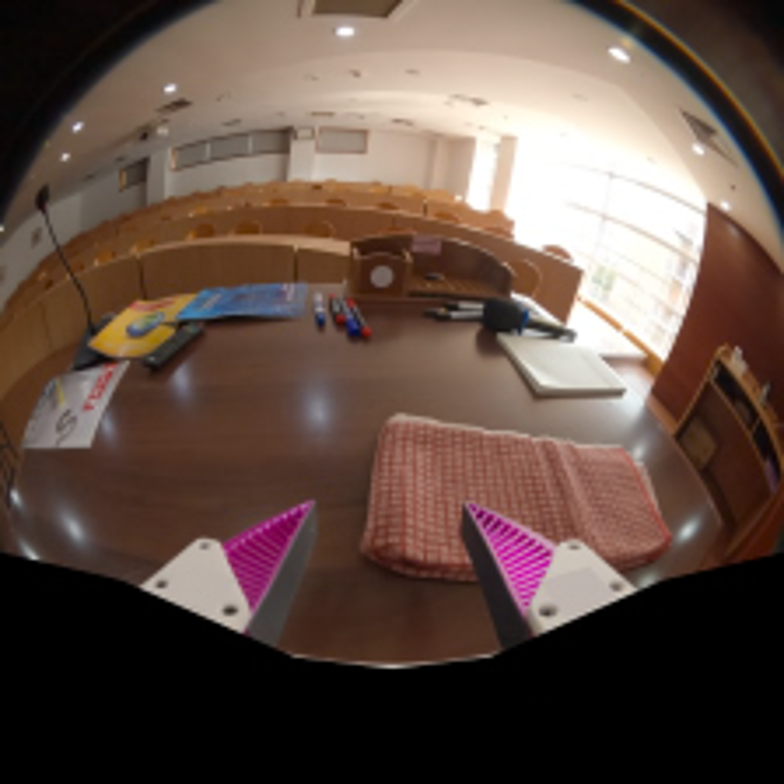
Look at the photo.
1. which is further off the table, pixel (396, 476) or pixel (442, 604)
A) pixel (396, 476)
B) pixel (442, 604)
A
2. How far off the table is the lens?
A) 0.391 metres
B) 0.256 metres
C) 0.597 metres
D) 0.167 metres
B
